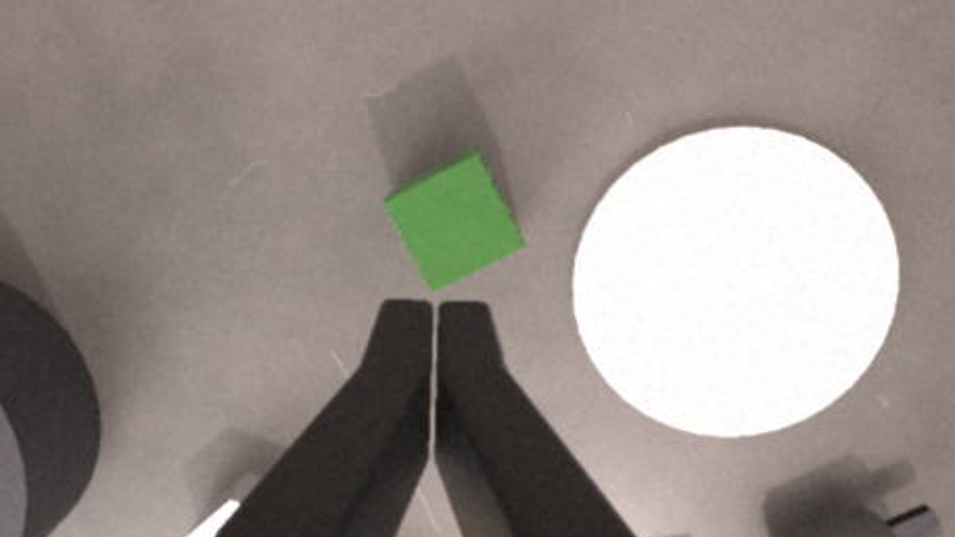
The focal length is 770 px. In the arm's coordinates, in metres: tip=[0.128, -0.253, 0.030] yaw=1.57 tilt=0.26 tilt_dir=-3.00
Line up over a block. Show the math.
Block: at (454, 220)
Spot straight below the gripper: (447, 257)
Gap right in the image ~ 0.002 m
Gap up in the image ~ 0.011 m
Image right, in the arm's axes = (cos(yaw), sin(yaw)) = (cos(1.57), sin(1.57)) = (0.001, 1.000)
Image up, in the arm's axes = (-sin(yaw), cos(yaw)) = (-1.000, 0.001)
Move = gap right * image right + gap up * image up = 0.002 * (0.001, 1.000) + 0.011 * (-1.000, 0.001) = (-0.011, 0.002) m
Goal = tip + move = (0.128, -0.253) + (-0.011, 0.002) = (0.117, -0.251) m
Distance to move = sqrt((-0.011)**2 + 0.002**2) = 0.011 m
Lined up before the move (within 0.02 m)? 0.011 < 0.02, so yes
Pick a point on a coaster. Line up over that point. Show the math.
Coaster: at (734, 281)
Spot straight below the gripper: (447, 257)
Gap right in the image ~ 0.093 m
Gap up in the image ~ -0.010 m
Image right, in the arm's axes = (cos(yaw), sin(yaw)) = (cos(1.57), sin(1.57)) = (0.001, 1.000)
Image up, in the arm's axes = (-sin(yaw), cos(yaw)) = (-1.000, 0.001)
Move = gap right * image right + gap up * image up = 0.093 * (0.001, 1.000) + (-0.010) * (-1.000, 0.001) = (0.010, 0.093) m
Goal = tip + move = (0.128, -0.253) + (0.010, 0.093) = (0.138, -0.160) m
Distance to move = sqrt(0.010**2 + 0.093**2) = 0.094 m
Lined up before the move (within 0.02 m)? 0.094 >= 0.02, so no
